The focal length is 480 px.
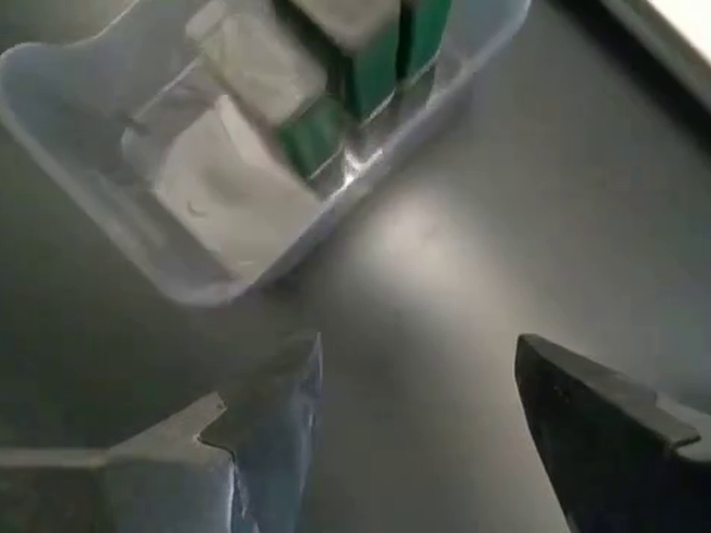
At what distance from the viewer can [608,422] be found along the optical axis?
0.067 metres

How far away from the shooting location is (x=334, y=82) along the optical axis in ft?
0.677

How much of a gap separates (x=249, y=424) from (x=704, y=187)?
0.294m

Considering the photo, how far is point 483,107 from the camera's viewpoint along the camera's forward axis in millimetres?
270

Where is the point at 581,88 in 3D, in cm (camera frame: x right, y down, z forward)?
(12.9, -10.2, 26.8)

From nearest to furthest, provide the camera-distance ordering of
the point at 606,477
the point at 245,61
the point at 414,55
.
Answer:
the point at 606,477 < the point at 245,61 < the point at 414,55

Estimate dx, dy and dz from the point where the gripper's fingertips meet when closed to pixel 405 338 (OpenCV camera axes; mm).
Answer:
(12, 20, 154)

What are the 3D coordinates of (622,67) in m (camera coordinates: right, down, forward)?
(0.153, -0.114, 0.268)

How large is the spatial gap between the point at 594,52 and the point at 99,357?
1.076ft

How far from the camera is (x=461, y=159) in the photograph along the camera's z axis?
0.881ft

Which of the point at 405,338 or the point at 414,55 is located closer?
the point at 414,55

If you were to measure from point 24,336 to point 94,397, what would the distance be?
0.052 metres

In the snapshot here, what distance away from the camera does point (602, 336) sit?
257 mm

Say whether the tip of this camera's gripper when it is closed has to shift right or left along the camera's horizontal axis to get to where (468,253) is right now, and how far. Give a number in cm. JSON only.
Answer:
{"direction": "right", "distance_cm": 4.8}

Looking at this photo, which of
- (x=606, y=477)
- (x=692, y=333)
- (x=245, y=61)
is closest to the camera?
(x=606, y=477)

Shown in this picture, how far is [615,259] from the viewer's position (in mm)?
260

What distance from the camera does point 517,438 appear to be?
0.255 m

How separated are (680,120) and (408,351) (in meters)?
0.203

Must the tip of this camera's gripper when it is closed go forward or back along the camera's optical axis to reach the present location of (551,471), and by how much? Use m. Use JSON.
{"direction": "back", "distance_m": 0.022}

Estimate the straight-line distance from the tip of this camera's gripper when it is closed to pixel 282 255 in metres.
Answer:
0.098

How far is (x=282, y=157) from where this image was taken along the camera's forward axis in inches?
10.58

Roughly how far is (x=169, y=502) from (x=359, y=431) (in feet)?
0.732

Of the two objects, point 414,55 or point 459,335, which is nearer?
point 414,55

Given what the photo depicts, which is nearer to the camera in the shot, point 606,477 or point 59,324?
point 606,477

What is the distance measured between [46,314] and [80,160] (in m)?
0.109

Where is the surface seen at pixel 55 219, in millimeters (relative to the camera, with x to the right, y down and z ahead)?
(-169, -26, 277)

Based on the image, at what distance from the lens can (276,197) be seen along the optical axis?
26.6 centimetres
